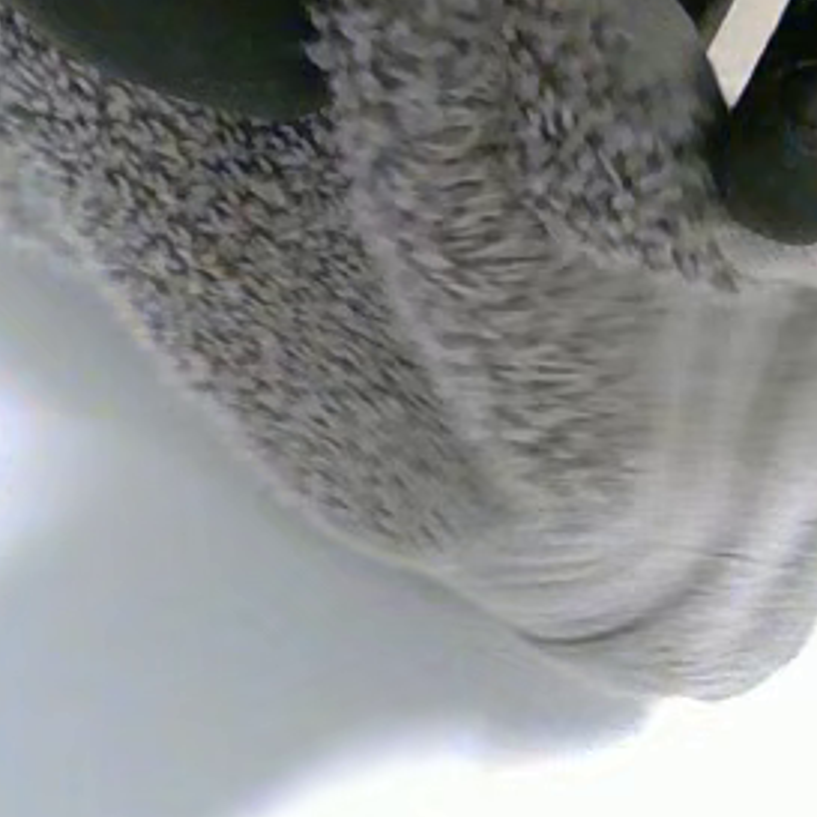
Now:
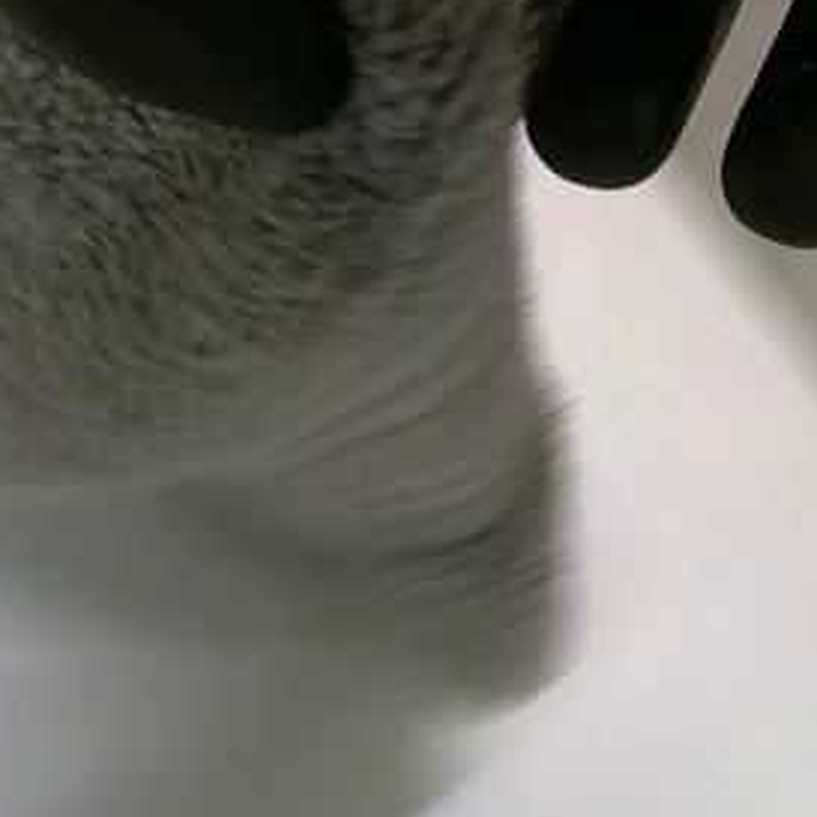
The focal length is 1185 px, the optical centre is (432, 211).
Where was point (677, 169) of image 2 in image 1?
hidden
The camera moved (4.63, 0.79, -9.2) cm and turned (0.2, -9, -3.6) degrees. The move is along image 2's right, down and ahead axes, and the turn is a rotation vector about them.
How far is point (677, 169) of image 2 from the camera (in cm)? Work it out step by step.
In image 1: hidden, so can't triangulate
Depth ≈ 69.0 cm
